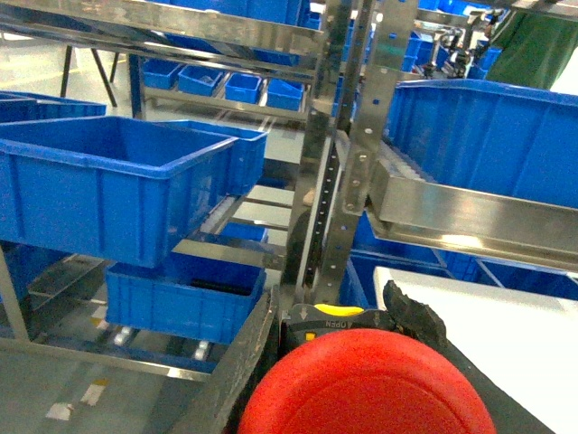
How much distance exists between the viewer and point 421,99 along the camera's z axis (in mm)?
755

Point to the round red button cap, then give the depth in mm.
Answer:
(366, 384), 60 mm

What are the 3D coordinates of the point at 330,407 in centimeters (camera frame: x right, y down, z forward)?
(0.6, 3.0, 6.0)

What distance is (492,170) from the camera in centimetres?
54.2

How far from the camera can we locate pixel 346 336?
2.74 inches

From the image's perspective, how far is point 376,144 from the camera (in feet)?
2.131

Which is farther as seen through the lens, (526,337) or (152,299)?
(152,299)

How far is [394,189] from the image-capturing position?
21.72 inches

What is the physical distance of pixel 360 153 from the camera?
26.16 inches

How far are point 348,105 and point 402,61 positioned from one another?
65.3 centimetres

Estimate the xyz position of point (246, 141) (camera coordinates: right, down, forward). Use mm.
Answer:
(-140, -233, 1008)

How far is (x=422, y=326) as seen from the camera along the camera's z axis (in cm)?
7.3

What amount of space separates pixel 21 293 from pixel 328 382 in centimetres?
108.8

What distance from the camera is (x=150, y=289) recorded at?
3.285ft

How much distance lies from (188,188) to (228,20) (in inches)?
11.46

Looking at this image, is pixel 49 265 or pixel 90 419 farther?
pixel 49 265

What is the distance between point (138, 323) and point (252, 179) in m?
0.541

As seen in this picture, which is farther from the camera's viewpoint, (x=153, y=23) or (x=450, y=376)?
(x=153, y=23)
